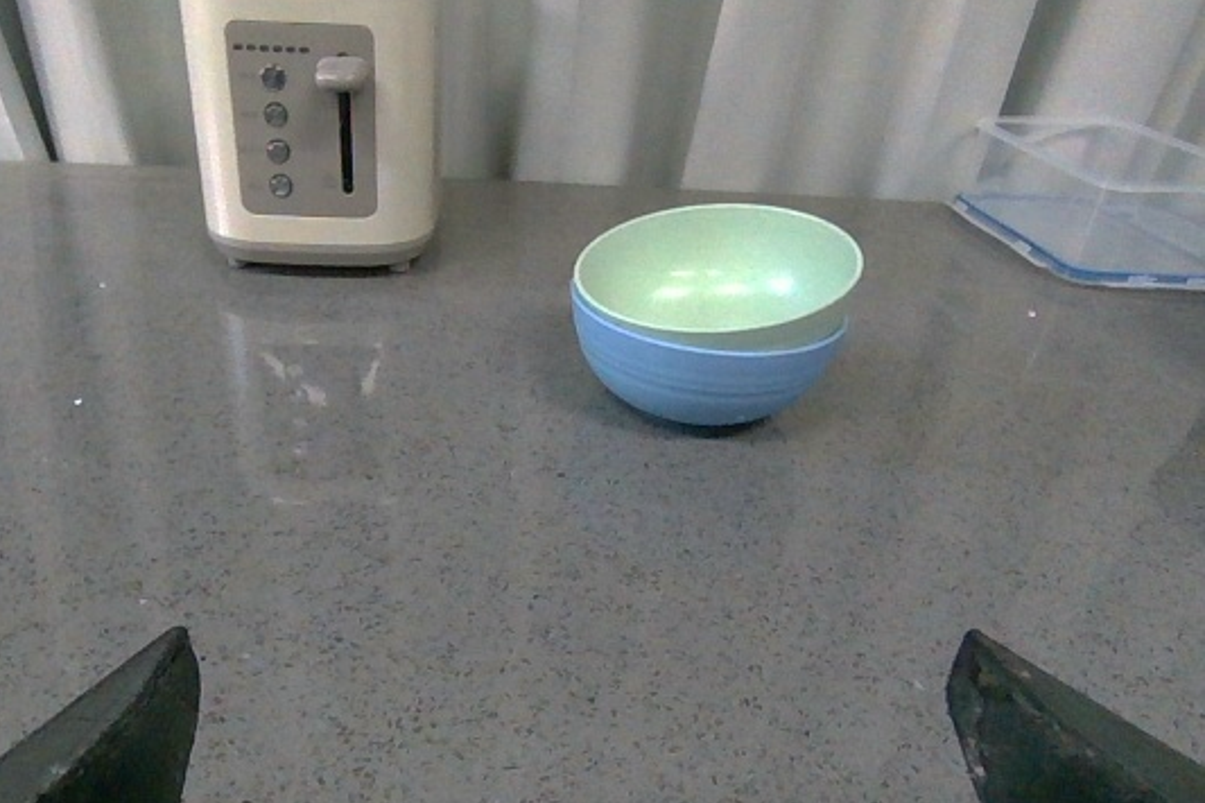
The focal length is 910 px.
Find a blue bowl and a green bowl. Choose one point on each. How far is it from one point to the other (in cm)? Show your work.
Blue bowl: at (706, 369), depth ≈ 39.7 cm
Green bowl: at (715, 274), depth ≈ 48.7 cm
Offset in the image plane ≈ 6.8 cm
Depth offset = 48.7 - 39.7 = 9.0 cm
Total distance = sqrt(offset in the image plane^2 + depth offset^2) = sqrt(6.8^2 + 9.0^2) = 11.3 cm
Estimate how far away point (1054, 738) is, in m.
0.083
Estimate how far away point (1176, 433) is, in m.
0.462
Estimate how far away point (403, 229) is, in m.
0.576
